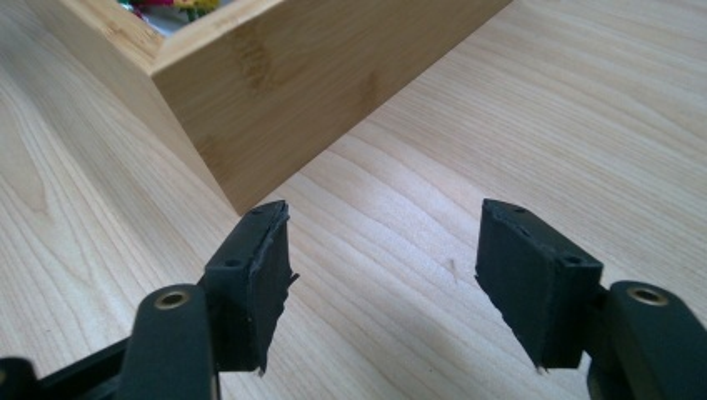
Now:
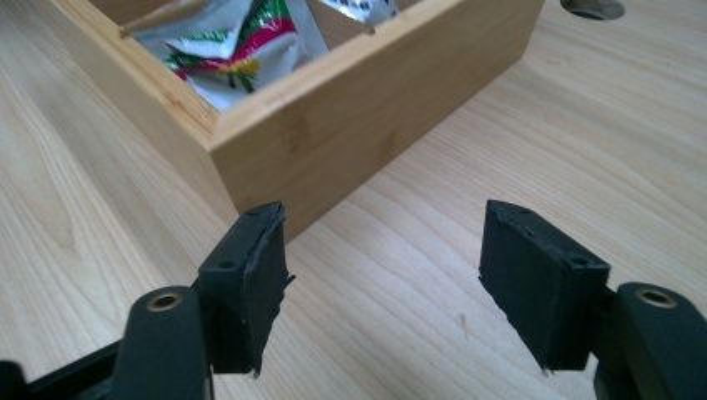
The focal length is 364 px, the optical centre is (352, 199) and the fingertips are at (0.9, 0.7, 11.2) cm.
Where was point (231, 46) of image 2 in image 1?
out of view
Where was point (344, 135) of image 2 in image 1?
[315, 72]
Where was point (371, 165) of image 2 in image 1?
[352, 112]
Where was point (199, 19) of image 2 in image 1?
out of view
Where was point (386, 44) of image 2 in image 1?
out of view
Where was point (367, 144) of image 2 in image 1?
[344, 85]
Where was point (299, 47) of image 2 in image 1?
out of view
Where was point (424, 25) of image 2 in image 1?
out of view
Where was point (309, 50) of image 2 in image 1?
out of view
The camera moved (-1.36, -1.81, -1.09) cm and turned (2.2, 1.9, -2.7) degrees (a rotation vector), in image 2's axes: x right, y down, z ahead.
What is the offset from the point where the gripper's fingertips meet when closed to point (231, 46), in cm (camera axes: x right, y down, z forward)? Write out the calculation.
Same point in image 1: out of view, so can't triangulate
Depth by eye ≈ 14.9 cm
Right of the camera = (x - centre x) × depth / focal length = (231 - 352) × 14.9 / 364 = -5.0 cm
Down from the camera = (y - centre y) × depth / focal length = (46 - 199) × 14.9 / 364 = -6.3 cm
From the fingertips = (right, down, depth) - fingertips = (-5.0, -6.3, 14.9) - (0.9, 0.7, 11.2) = (-5.9, -7.0, 3.7) cm
Between the fingers? no
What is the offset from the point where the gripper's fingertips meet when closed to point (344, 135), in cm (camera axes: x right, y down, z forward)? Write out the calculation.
Same point in image 1: (315, 72)
Lens distortion: small
With the camera's turn undone = (315, 72) rotated by (-2.2, -1.9, 2.7) degrees = (309, 85)
Disparity in y = 85 - 135 = -50 px
Pixels from centre = 85 - 199 = -114 px
Depth = (focal length × move down - pixels from centre × move ahead) / disparity = (364 × (-1.81) - (-114) × (-1.09)) / (-50) = (-658.84 - 124.26) / (-50) = -783.1 / (-50) = 15.7 cm
Right of the camera = (x - centre x) × depth / focal length = (344 - 352) × 15.7 / 364 = -0.3 cm
Down from the camera = (y - centre y) × depth / focal length = (135 - 199) × 15.7 / 364 = -2.8 cm
From the fingertips = (right, down, depth) - fingertips = (-0.3, -2.8, 15.7) - (0.9, 0.7, 11.2) = (-1.2, -3.5, 4.5) cm
Between the fingers? no
